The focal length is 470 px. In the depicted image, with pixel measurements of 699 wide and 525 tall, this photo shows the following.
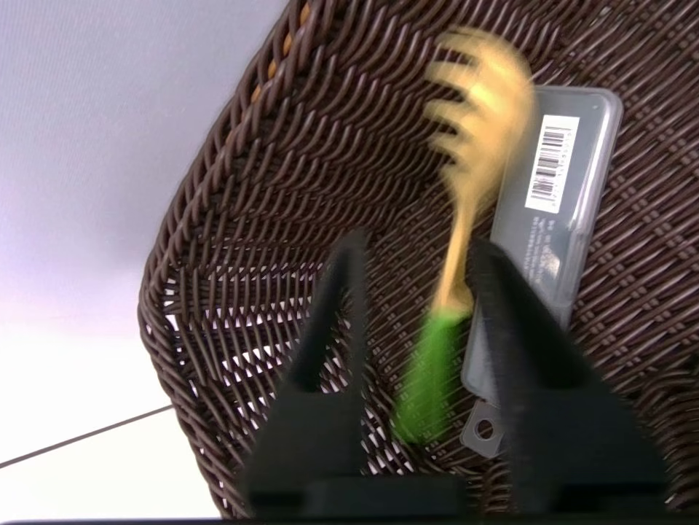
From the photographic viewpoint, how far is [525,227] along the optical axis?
176 mm

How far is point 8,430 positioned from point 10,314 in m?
0.15

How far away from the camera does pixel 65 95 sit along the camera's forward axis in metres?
0.15

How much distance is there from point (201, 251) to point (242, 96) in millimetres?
78

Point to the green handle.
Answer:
[432, 375]

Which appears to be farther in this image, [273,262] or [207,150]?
[273,262]

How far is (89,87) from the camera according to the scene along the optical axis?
150 mm

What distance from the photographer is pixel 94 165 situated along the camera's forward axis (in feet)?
0.58

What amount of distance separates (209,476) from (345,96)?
168mm

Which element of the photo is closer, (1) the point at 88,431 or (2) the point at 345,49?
(2) the point at 345,49

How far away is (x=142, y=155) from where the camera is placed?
0.18m

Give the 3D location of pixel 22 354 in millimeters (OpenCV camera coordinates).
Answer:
(-173, 49, 260)

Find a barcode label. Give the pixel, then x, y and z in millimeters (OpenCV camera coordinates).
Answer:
(552, 163), at (75, -36, 167)

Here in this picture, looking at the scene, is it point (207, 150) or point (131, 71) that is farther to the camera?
point (207, 150)

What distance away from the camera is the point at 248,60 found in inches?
6.39

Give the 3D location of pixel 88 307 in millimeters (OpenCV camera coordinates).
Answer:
(-133, 23, 249)

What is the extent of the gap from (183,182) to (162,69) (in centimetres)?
4.4

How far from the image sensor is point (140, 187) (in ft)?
0.63

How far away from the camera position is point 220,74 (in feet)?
0.54
